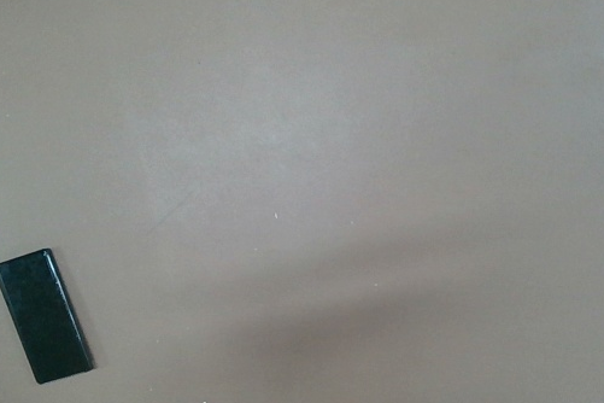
Question: Measure the width of the phone from the image.
Answer: 0.075 m

Question: What's the end-to-end length of the phone?
Answer: 0.158 m

Question: Report the depth value at the phone.
Answer: 0.566 m

